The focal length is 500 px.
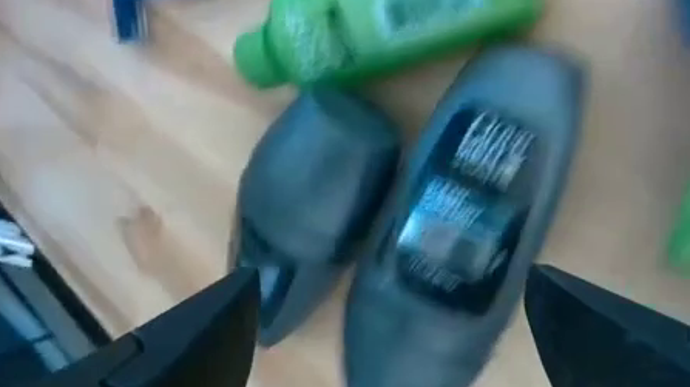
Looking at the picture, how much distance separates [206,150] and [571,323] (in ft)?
0.577

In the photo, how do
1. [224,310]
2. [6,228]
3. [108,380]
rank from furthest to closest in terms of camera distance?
1. [6,228]
2. [224,310]
3. [108,380]

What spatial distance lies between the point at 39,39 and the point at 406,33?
0.823ft

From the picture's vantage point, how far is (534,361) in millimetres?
153

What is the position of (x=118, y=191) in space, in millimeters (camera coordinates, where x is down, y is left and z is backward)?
(-1, 120, -268)

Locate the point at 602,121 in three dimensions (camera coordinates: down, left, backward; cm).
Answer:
(-1.9, -6.9, -13.4)

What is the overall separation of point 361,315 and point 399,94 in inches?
2.87

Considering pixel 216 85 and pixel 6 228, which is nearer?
pixel 216 85

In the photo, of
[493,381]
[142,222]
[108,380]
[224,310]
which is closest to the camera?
[108,380]

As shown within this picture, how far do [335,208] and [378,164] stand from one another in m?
0.017

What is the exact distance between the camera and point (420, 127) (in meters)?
0.164

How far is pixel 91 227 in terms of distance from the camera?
289 mm

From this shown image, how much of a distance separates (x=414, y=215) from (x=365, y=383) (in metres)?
0.050

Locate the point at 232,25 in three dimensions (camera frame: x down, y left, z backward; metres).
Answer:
(-0.067, 0.045, -0.204)

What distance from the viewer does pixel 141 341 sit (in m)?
0.071

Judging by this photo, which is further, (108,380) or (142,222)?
(142,222)

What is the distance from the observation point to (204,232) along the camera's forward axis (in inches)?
9.18

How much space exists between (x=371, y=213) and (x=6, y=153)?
30.3cm

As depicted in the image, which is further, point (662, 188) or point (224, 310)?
point (662, 188)

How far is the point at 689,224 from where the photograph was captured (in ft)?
0.339

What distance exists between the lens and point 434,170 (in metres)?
0.127

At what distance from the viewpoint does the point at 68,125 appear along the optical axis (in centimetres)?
28.8

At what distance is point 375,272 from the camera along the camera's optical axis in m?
0.132
